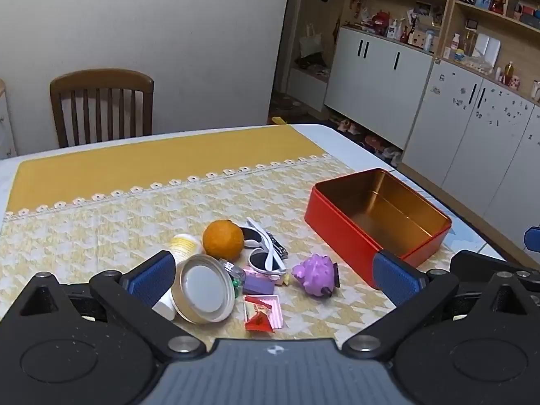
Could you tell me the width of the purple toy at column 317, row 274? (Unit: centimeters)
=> 4.8 centimeters
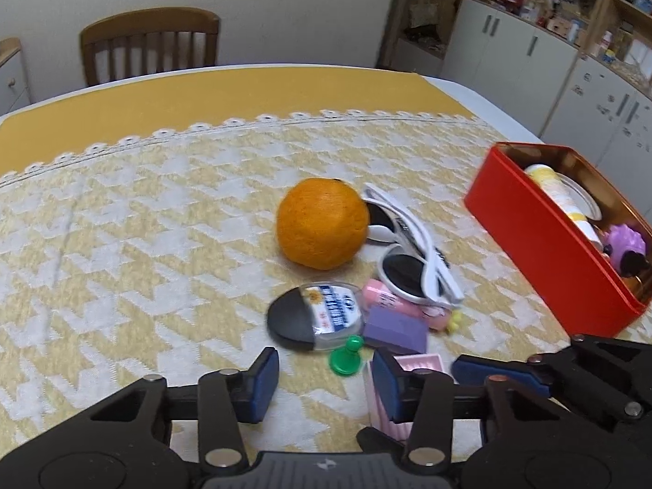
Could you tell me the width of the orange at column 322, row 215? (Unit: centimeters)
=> 4.9 centimeters
